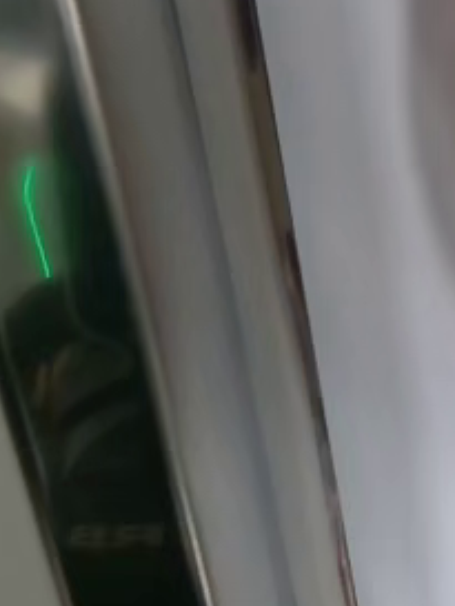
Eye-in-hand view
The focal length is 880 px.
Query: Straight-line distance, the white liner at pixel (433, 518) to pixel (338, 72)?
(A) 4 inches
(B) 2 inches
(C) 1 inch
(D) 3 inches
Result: (B) 2 inches
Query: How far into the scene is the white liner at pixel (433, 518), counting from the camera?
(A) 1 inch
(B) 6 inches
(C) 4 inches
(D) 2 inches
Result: (C) 4 inches
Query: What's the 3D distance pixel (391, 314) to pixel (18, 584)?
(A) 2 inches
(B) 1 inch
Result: (A) 2 inches
